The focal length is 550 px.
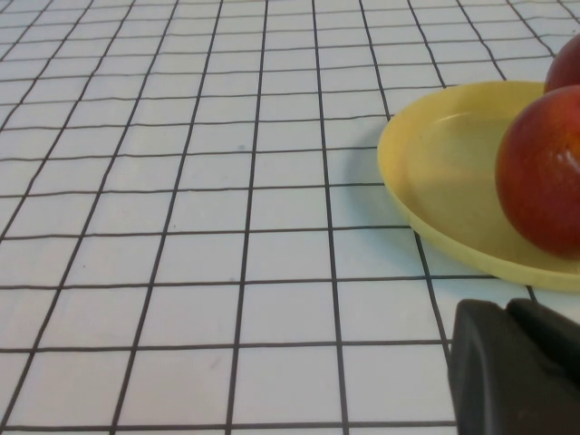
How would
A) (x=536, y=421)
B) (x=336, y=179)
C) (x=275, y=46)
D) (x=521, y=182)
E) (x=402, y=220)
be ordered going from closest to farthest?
1. (x=536, y=421)
2. (x=521, y=182)
3. (x=402, y=220)
4. (x=336, y=179)
5. (x=275, y=46)

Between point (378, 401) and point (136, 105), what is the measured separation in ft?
0.982

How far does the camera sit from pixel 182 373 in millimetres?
243

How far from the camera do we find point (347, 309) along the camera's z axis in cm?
26.4

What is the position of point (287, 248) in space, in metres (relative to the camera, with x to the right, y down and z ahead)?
(0.001, 0.013, 0.298)

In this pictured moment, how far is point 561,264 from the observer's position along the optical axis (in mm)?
273

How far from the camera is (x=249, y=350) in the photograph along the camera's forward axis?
0.250m

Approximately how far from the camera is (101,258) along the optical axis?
301 millimetres

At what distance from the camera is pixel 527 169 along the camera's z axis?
250mm

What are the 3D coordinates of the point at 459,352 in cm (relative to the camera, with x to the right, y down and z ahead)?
(3.1, 2.3, 9.9)

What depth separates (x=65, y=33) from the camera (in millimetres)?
536

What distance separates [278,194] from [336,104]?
0.369 ft

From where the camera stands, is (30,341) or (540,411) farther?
(30,341)

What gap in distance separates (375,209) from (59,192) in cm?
19.8

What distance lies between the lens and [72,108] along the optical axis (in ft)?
1.399

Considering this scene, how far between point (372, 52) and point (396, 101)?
85 millimetres

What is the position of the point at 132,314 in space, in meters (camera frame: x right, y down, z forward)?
(-0.075, 0.044, 0.270)

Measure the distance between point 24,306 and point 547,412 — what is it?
0.877 feet

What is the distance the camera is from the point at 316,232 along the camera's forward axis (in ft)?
1.004

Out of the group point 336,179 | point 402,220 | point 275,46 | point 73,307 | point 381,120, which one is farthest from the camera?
point 275,46

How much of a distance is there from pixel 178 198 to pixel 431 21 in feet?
1.039

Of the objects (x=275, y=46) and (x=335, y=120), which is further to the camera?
(x=275, y=46)

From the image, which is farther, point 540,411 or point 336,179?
point 336,179
